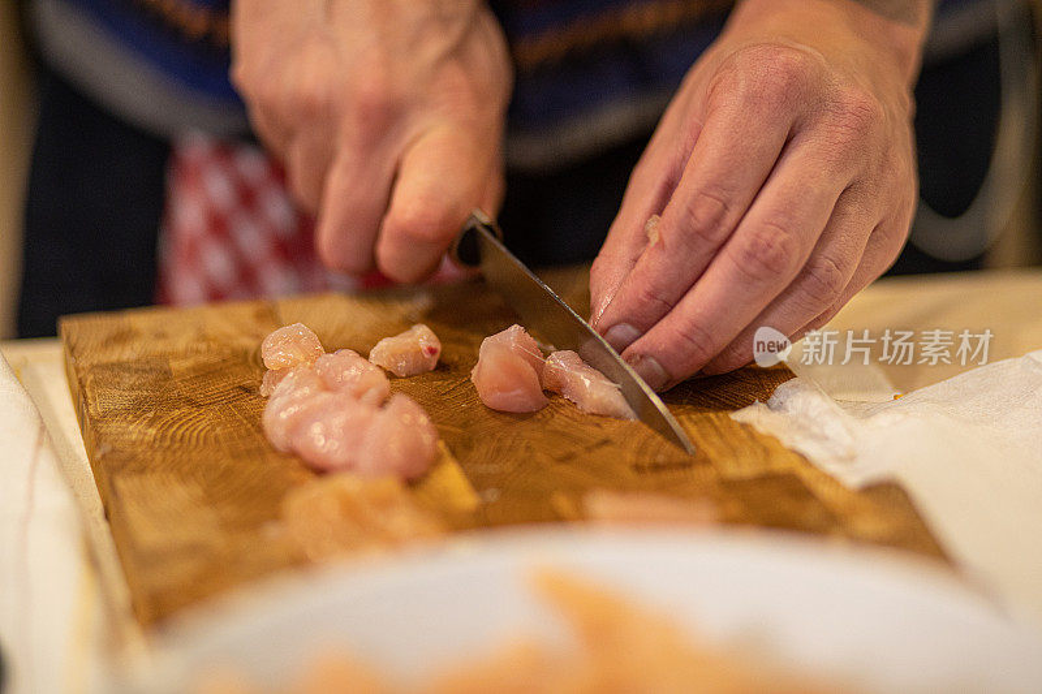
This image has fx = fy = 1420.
I'd like the distance from the camera to the wooden cutting board. Round it. Tell me briefly. -> I'd say 47 centimeters.
how much farther is the point at column 224, row 248 compared to the diced chicken cube @ column 584, row 386
Round it. Tell me briefly. -> It's 29 centimeters farther away.
Find the distance between the knife and the camera. Round it. Tell me briefly. -> Depth: 54 centimeters.
Camera distance of the point at column 111, row 443? Round it. Tell me briefly. -> About 49 centimeters.
Is the point at column 408, row 258 less than 100 centimeters out from the lens? Yes or no? -> Yes
